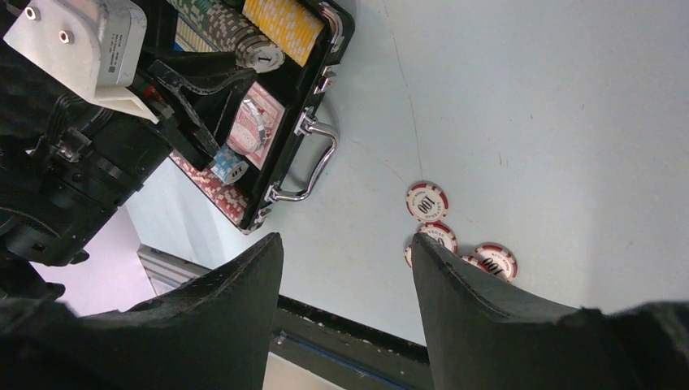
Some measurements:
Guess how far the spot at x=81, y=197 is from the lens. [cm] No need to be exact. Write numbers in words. twenty-one centimetres
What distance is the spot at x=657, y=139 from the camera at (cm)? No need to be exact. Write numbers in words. twenty-one centimetres
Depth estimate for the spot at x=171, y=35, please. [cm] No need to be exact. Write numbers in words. thirty-eight centimetres
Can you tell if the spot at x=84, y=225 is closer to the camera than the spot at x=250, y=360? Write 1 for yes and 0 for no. 0
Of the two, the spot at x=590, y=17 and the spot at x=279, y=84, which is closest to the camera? the spot at x=590, y=17
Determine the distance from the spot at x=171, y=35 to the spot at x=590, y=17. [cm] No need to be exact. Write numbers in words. thirty-nine centimetres
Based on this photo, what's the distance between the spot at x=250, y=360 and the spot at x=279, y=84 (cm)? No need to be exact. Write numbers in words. twenty-nine centimetres
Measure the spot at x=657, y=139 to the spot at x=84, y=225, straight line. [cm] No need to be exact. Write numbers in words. thirty-six centimetres
